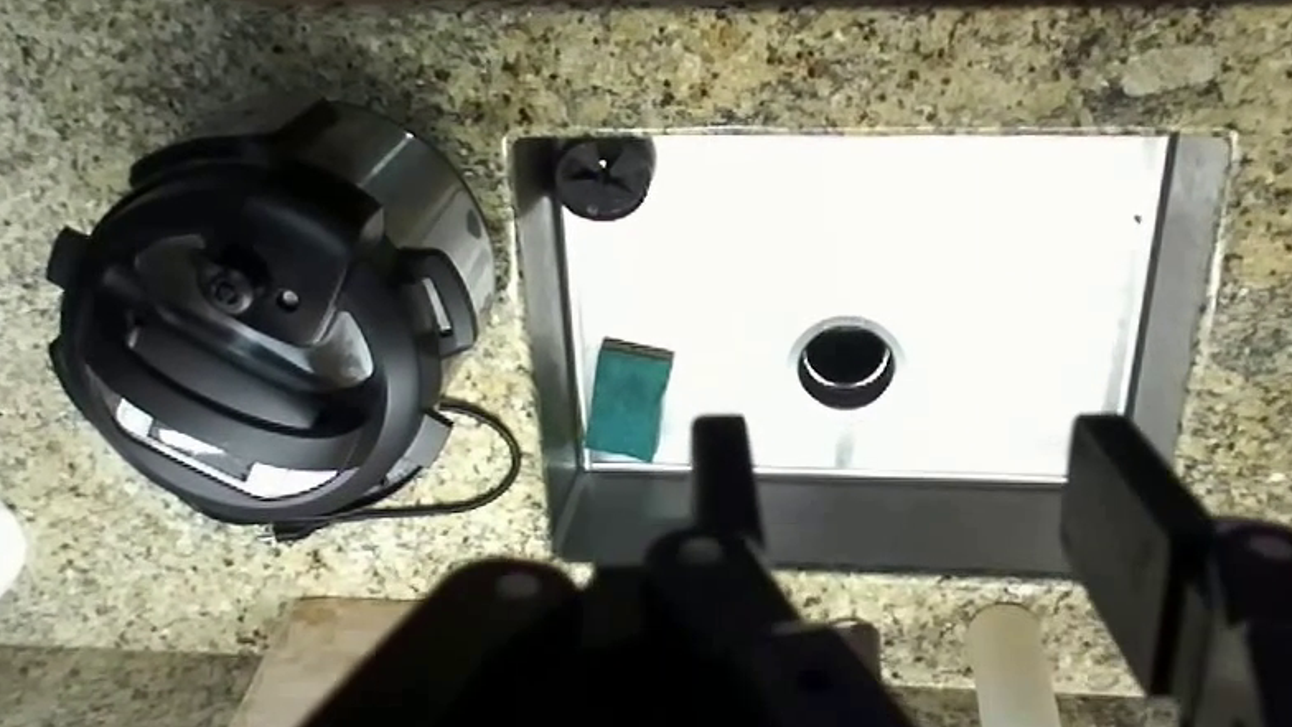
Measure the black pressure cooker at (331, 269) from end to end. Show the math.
Actual span: about 28.1 cm
Edge pixels: (125, 458), (447, 163)
Span in the image = sqrt((447 - 125)^2 + (458 - 163)^2) = 437 px
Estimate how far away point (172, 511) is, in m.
1.039
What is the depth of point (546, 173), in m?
1.003
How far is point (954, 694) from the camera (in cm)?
107.6
